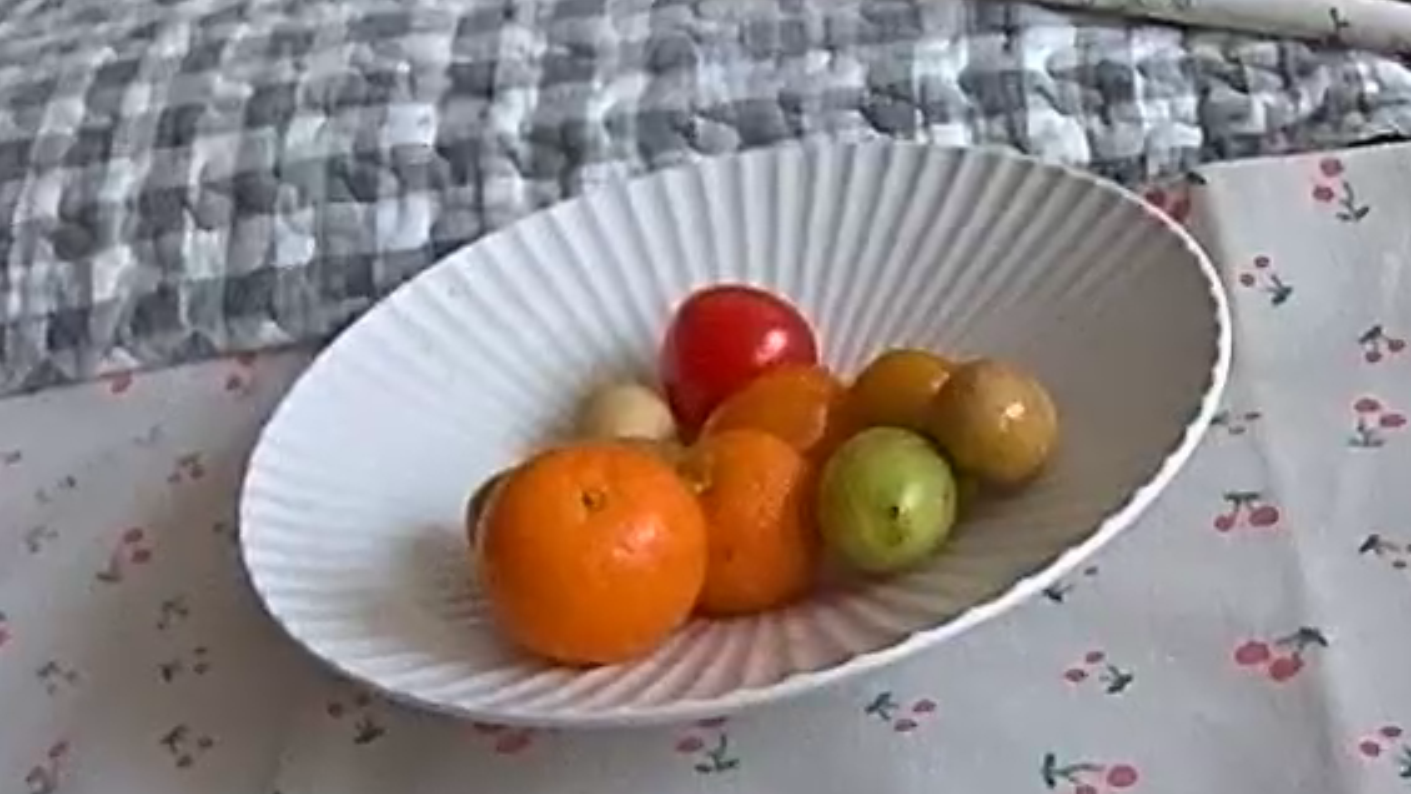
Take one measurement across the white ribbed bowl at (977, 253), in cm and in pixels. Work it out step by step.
Real span: about 21.7 cm
Opposite edges: (243, 548), (1224, 313)
Span in the image = sqrt((1224 - 243)^2 + (548 - 313)^2) = 1009 px
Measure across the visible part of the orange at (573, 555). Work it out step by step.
Real span: about 4.3 cm
Opposite edges: (481, 566), (707, 541)
Span in the image = sqrt((707 - 481)^2 + (566 - 541)^2) = 227 px
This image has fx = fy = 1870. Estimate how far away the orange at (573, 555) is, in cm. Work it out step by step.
Distance from the camera = focal length * real span / span in the image = 1870 * 4.3 / 227 = 35.4 cm
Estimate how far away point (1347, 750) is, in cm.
33.3
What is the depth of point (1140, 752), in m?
0.347
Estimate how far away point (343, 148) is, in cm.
54.4
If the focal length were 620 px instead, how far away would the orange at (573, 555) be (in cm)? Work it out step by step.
Distance from the camera = focal length * real span / span in the image = 620 * 4.3 / 227 = 11.7 cm
